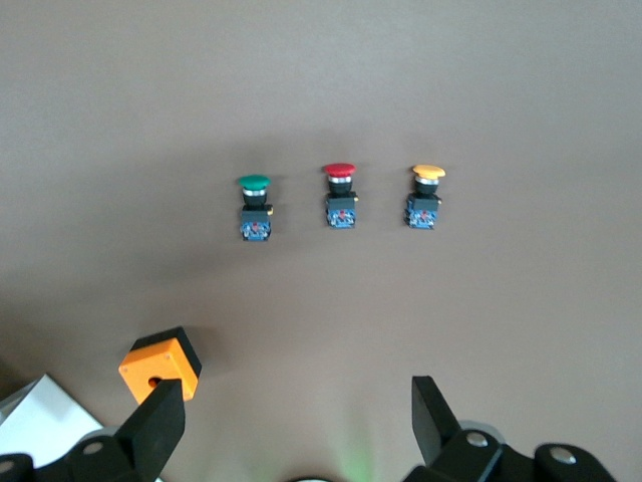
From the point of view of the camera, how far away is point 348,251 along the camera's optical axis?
53.7 cm

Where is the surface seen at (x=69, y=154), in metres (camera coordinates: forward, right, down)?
(0.464, -0.306, -0.107)

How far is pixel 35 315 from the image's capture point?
1.743 ft

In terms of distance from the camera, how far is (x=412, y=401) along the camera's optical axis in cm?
17.0

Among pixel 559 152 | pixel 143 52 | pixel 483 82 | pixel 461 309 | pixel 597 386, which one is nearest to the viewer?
pixel 143 52

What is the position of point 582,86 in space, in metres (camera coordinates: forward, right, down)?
(0.485, 0.327, -0.196)

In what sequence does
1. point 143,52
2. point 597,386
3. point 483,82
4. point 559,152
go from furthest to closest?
1. point 597,386
2. point 559,152
3. point 483,82
4. point 143,52

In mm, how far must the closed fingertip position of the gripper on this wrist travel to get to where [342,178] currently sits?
340

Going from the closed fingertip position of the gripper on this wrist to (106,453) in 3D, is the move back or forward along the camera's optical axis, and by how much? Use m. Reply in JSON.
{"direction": "back", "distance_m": 0.060}

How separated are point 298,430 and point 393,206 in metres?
0.401

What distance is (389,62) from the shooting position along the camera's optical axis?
457 mm

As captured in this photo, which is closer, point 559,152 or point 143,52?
point 143,52

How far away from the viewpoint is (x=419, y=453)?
0.681 meters

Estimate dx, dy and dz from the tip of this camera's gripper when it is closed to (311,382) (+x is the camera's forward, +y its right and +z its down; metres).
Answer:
(0.444, -0.007, 0.159)

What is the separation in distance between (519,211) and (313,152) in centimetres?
29.7

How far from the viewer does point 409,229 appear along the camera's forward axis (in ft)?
1.748

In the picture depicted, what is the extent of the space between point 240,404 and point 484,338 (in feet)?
1.304

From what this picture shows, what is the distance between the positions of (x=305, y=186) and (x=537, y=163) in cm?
31.1

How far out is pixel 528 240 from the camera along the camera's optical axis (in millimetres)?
554

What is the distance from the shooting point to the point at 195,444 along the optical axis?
2.072 feet

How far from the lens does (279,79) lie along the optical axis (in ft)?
1.491

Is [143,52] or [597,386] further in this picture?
[597,386]

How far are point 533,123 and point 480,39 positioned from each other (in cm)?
12.6

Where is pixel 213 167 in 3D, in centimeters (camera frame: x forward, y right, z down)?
(48.3, -13.7, -9.4)

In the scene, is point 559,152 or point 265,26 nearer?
point 265,26

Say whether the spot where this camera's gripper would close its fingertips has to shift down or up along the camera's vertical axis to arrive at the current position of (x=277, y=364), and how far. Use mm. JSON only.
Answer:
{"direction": "down", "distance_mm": 125}

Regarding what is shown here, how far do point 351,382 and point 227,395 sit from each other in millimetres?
196
